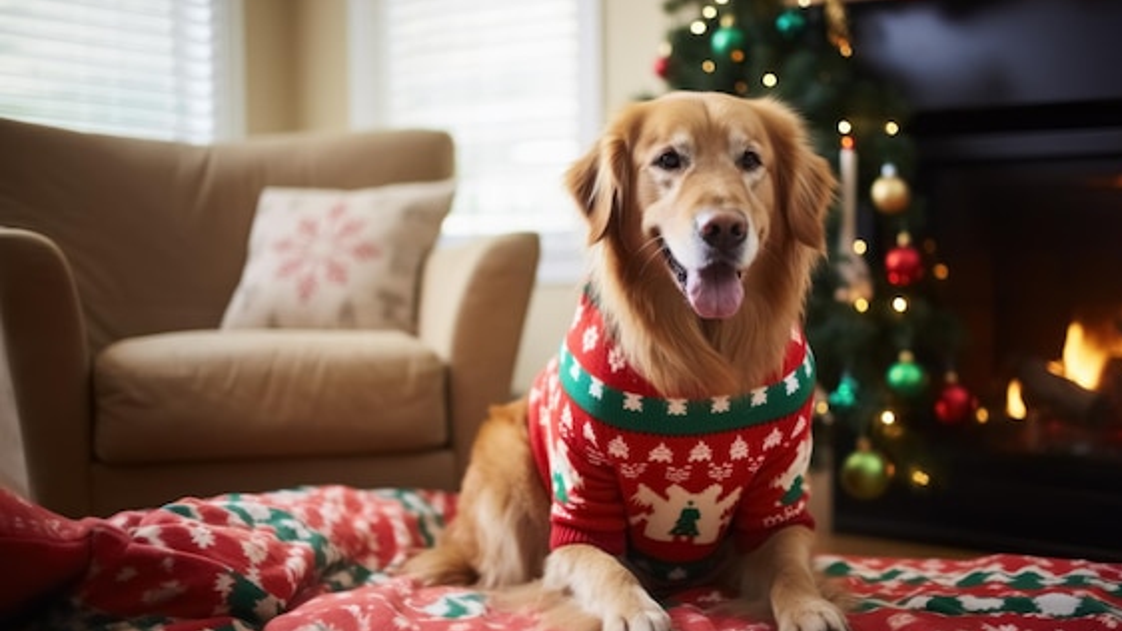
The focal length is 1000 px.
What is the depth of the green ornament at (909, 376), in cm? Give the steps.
Edges: (913, 355), (889, 388)
True size ≈ 10.5 cm
Apparent size = sqrt((913 - 889)^2 + (388 - 355)^2) = 41 px
Distance = focal length * true size / apparent size = 1000 * 10.5 / 41 = 256.1 cm
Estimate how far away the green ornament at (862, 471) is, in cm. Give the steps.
Edges: (865, 448), (865, 500)
True size ≈ 13.6 cm
Apparent size = 500 - 448 = 52 px
Distance = focal length * true size / apparent size = 1000 * 13.6 / 52 = 261.5 cm
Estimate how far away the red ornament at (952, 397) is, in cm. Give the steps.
Edges: (954, 371), (954, 425)
True size ≈ 14.4 cm
Apparent size = 425 - 371 = 54 px
Distance = focal length * true size / apparent size = 1000 * 14.4 / 54 = 266.7 cm
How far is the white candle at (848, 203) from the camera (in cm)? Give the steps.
Edges: (848, 135), (848, 257)
True size ≈ 33.8 cm
Apparent size = 257 - 135 = 122 px
Distance = focal length * true size / apparent size = 1000 * 33.8 / 122 = 277.0 cm
